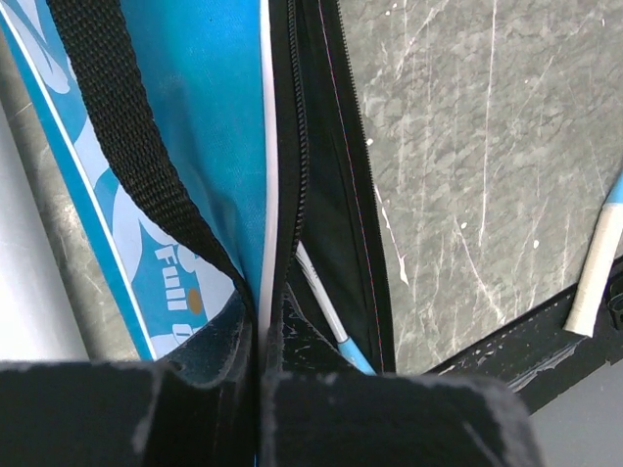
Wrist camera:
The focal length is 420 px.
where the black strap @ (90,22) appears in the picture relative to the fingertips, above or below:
above
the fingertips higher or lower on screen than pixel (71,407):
higher
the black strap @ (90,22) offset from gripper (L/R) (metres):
left by 0.05
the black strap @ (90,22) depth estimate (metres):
0.12
